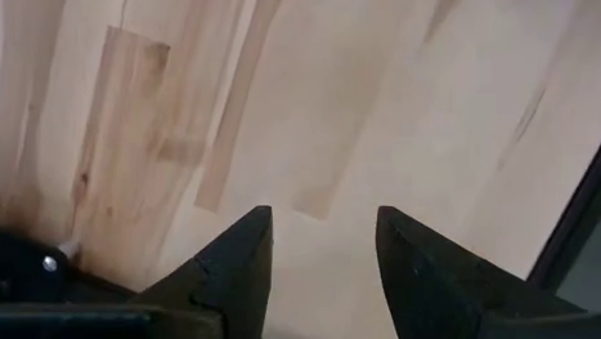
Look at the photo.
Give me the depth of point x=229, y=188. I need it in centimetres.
28.6 centimetres

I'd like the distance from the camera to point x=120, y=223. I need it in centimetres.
30.0 centimetres

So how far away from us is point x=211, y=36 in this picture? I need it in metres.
0.259 metres

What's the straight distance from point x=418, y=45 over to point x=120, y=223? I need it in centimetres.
23.7 centimetres

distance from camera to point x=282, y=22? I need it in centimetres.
25.3 centimetres

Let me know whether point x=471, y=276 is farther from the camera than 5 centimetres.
yes

